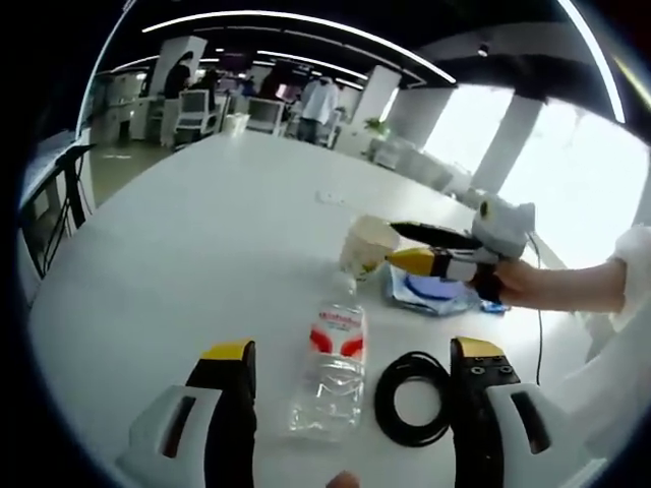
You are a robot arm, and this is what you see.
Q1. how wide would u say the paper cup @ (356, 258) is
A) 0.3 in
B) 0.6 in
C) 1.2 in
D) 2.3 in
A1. D

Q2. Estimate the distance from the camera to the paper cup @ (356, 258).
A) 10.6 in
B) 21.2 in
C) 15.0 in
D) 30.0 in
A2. A

